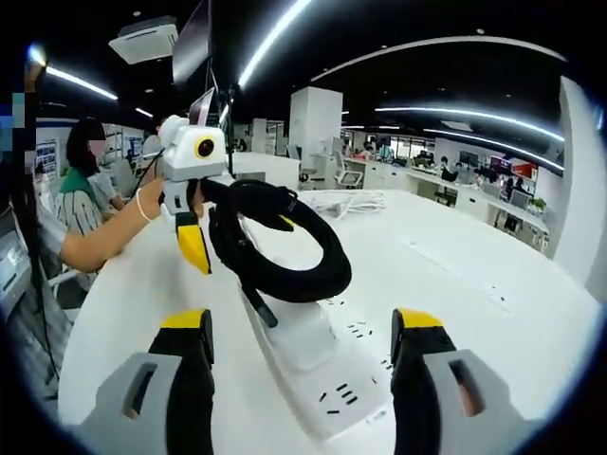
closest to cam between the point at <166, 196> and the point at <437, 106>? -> point at <166, 196>
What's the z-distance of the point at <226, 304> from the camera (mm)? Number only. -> 207
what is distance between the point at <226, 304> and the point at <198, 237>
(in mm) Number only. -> 89
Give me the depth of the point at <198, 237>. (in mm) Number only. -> 169
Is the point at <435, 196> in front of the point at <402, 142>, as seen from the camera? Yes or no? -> Yes.
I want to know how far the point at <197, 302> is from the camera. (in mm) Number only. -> 203
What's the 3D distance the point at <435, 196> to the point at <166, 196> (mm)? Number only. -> 3335
